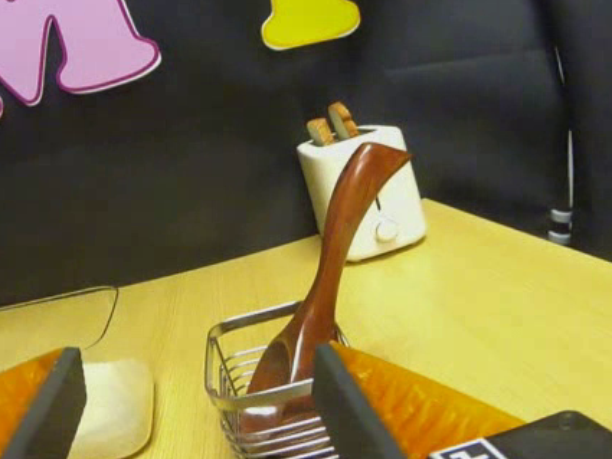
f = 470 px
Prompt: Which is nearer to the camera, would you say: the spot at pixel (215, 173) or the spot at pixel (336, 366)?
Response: The spot at pixel (336, 366)

